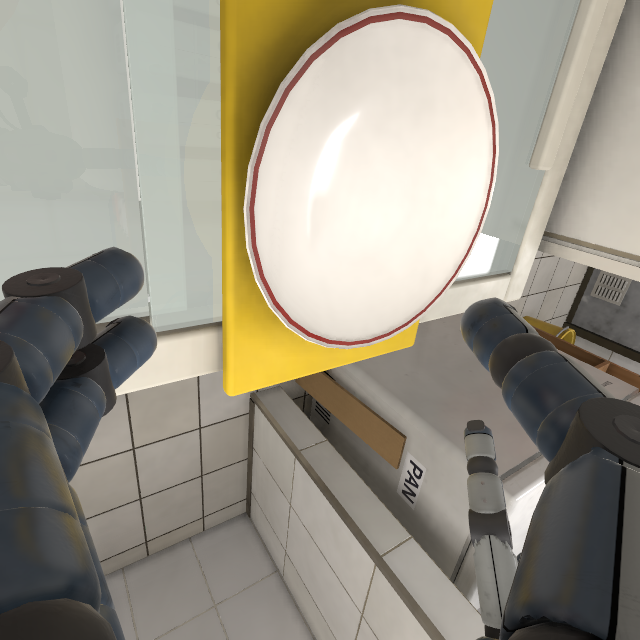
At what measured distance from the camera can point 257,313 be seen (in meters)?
0.279

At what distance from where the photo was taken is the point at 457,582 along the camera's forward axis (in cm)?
108.4

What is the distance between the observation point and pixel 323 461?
120.0cm

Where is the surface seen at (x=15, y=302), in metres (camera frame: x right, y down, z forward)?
(-0.063, -0.004, 0.081)

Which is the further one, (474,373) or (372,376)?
(474,373)

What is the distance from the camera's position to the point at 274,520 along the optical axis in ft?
4.836

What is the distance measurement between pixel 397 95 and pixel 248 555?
1.726m

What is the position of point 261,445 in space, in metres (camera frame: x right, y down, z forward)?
(-0.216, 0.462, 1.459)

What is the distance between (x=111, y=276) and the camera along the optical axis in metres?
0.104

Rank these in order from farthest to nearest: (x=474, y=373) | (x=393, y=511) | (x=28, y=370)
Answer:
(x=474, y=373)
(x=393, y=511)
(x=28, y=370)

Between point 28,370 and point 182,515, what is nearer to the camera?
point 28,370

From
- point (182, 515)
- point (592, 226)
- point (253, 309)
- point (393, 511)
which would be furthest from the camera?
point (182, 515)

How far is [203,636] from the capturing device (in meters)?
1.305

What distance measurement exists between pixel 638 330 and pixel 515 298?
260.7 centimetres

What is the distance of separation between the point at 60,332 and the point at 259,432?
1.442m

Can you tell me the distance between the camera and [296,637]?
1330mm

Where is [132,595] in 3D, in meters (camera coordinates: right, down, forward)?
(-0.659, 0.968, 1.392)

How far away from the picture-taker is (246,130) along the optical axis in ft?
0.734

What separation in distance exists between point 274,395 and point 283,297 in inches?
49.63

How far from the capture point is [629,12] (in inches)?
15.68

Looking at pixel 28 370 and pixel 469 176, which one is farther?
pixel 469 176

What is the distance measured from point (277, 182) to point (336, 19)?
0.101 metres

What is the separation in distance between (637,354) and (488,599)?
2.949 m
